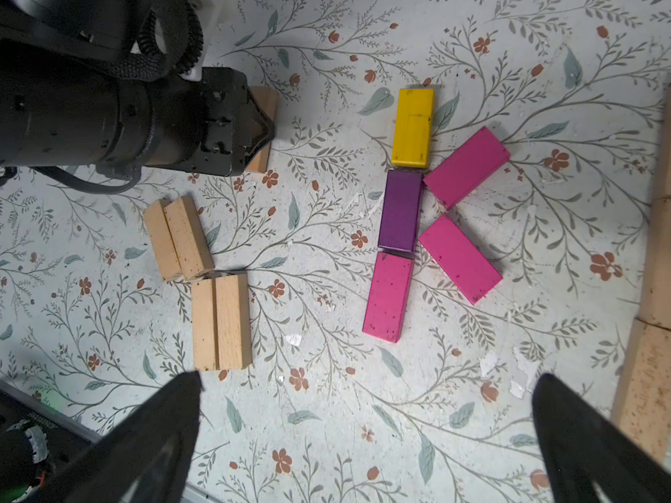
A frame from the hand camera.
**Question:** Is the gripper opening of 13 mm too narrow to fit around the yellow block at [412, 126]?
Options: Yes | No
**Answer:** Yes

**Question:** Moving the purple block at [400, 211] toward the yellow block at [412, 126]: up or down, as seen in the picture?
Options: up | down
**Answer:** up

**Question:** The magenta block at [387, 297] is the goal: which vertical direction on screen gets the yellow block at [412, 126] there?
Options: down | up
**Answer:** down

**Question:** Does the purple block at [400, 211] measure narrower than 10 mm?
Options: Yes | No
**Answer:** No

**Question:** Is the magenta block at [387, 297] more than 50 mm wide?
Options: Yes | No
**Answer:** No

